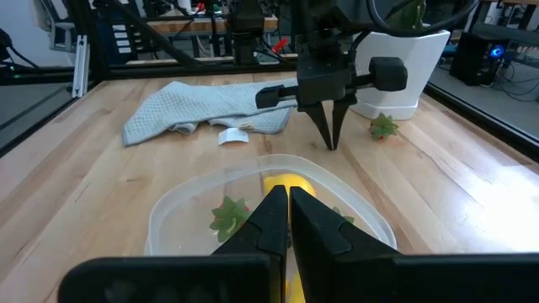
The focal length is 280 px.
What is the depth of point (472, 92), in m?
2.956
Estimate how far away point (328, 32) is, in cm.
30.8
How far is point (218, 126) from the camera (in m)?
0.454
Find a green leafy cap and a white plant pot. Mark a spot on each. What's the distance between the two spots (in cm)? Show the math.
Green leafy cap: pixel (383, 127), depth ≈ 40.3 cm
White plant pot: pixel (424, 63), depth ≈ 41.5 cm
Gap in the image plane ≈ 12.0 cm
Depth gap = 41.5 − 40.3 = 1.2 cm
Total distance = √(gap in the image plane² + depth gap²) = √(12.0² + 1.2²) = 12.1 cm
